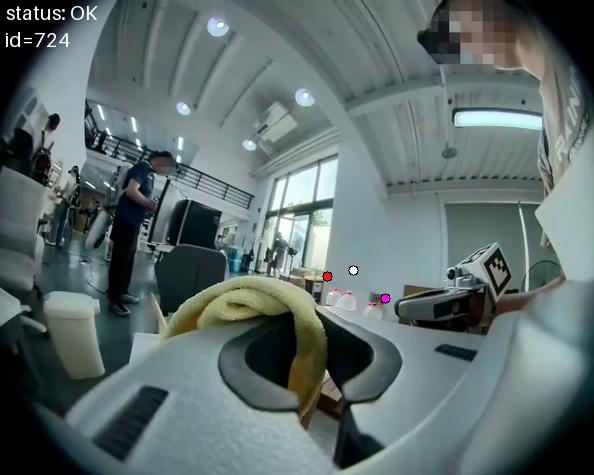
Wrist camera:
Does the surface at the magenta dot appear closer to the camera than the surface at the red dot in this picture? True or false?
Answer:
true
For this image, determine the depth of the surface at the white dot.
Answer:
2.82 m
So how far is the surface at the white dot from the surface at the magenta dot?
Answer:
0.85 m
